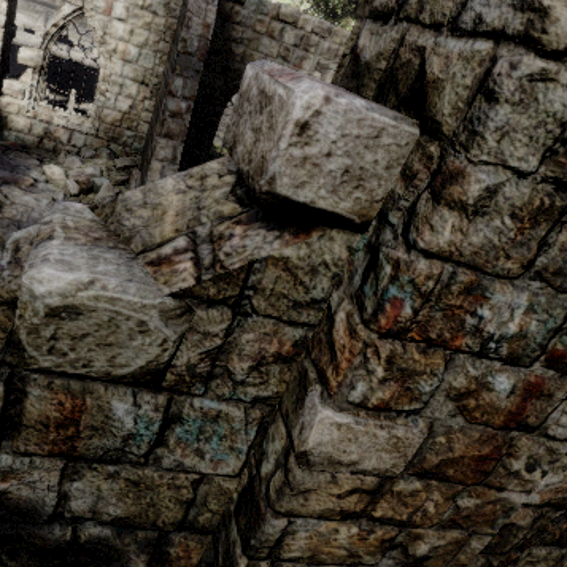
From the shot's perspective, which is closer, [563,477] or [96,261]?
[96,261]

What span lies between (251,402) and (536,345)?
1.18 m

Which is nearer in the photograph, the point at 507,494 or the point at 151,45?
the point at 507,494

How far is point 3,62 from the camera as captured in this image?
13.4m

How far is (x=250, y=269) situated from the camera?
1.99m

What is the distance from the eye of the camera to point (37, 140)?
47.1 ft

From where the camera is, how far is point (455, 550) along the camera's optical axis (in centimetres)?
278

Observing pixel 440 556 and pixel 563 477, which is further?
pixel 563 477

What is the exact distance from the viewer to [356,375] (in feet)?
6.41

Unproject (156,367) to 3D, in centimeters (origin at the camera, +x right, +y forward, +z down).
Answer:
(-54, 209, 35)

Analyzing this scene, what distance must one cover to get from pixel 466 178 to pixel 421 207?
0.55 ft

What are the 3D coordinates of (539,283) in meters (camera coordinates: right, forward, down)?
(0.89, 1.94, 0.00)

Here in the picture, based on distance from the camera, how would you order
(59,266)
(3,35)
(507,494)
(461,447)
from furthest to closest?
(3,35) → (507,494) → (461,447) → (59,266)

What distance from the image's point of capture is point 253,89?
2136 millimetres

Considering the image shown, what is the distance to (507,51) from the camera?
1.55 metres

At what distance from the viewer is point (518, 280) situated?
1.91 meters

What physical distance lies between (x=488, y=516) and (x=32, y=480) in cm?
222

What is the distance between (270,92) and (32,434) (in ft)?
5.75

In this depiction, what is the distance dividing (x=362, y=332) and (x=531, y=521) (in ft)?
8.03

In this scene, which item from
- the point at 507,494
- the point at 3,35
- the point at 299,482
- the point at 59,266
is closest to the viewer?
the point at 59,266

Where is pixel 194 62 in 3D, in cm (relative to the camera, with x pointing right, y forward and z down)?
(-221, 1206, -538)

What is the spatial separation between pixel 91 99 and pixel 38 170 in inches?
405

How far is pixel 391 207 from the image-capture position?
191 cm
